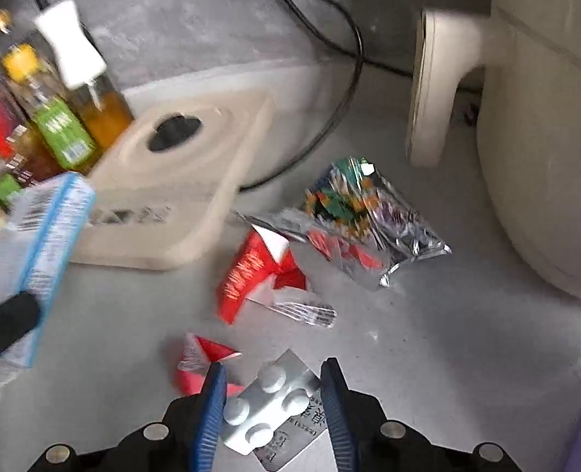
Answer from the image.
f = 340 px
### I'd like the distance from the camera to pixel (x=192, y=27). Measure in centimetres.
30.4

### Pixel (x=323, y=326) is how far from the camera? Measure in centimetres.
18.1

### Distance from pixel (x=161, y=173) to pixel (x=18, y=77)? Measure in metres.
0.217

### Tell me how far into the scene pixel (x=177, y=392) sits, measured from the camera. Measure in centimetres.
16.7

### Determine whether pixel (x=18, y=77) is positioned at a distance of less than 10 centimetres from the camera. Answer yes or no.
No

